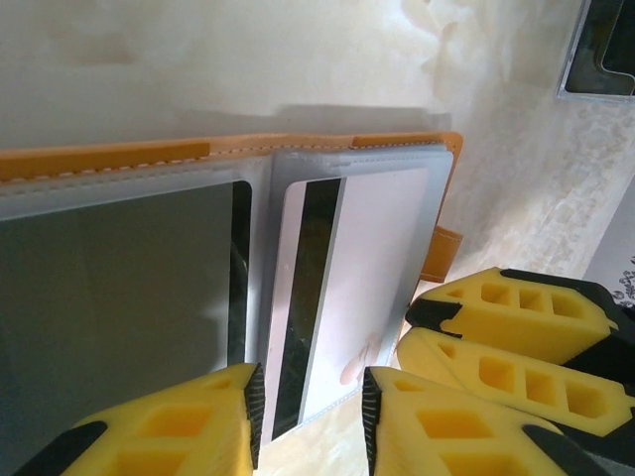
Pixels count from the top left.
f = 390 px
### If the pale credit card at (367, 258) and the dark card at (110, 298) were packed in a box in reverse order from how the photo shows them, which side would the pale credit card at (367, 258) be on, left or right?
left

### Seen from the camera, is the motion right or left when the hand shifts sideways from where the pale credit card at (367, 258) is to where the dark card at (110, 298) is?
left

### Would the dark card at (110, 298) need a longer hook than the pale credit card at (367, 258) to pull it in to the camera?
no

